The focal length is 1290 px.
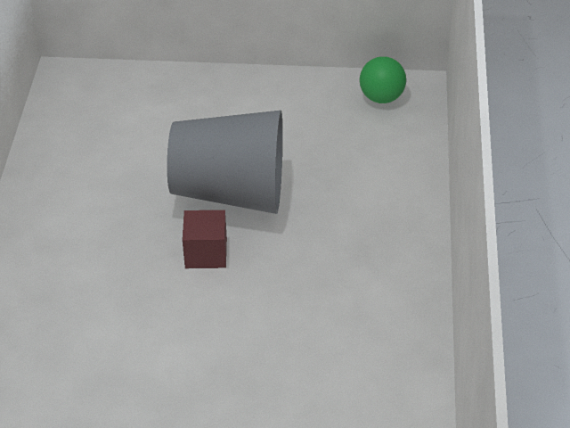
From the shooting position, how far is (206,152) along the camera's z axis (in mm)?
1037

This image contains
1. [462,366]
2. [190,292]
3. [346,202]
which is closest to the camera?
[462,366]

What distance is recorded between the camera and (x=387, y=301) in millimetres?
1016

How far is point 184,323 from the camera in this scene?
1.00 metres

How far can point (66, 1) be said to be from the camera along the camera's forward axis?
46.93 inches

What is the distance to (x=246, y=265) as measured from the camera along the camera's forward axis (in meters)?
1.04

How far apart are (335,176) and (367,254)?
0.10 m

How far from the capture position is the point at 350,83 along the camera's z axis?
3.959ft

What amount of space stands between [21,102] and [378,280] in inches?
15.02

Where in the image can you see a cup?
(228,160)

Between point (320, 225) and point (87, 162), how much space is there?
21.8cm

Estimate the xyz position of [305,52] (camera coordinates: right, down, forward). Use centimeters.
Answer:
(1.9, -15.2, 121.4)

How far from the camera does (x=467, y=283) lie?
88.7cm

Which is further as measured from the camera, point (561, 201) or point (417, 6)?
point (417, 6)

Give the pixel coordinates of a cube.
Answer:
[205,239]

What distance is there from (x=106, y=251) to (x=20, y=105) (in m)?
0.20

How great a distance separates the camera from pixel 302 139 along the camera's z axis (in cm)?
115.2

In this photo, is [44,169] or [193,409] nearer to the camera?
[193,409]

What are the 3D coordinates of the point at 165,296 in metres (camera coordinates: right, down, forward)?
(-0.095, 0.065, 1.022)
